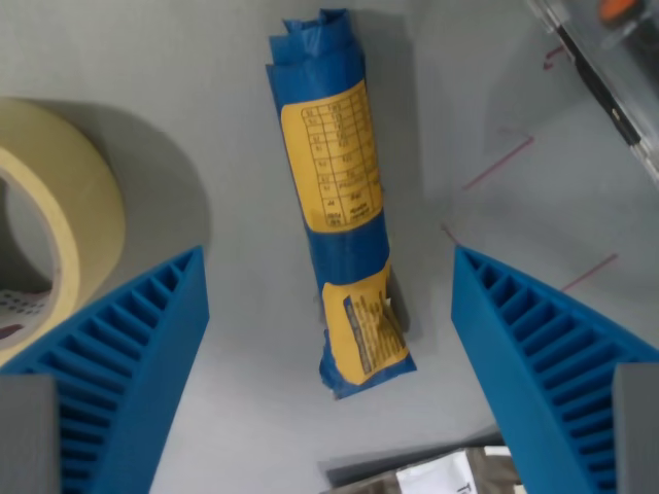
spatial distance the blue bag seen at 339,201 to the point at 484,183	6.9cm
the point at 306,67 distance from the point at 296,260	9.2cm
farther one between the point at 363,425 and the blue bag seen at 339,201	the point at 363,425
closer one (the point at 306,67, the point at 593,145)	the point at 306,67
distance camera to the point at 296,260	27.5cm
range the point at 276,271 to the point at 379,297	5.4cm
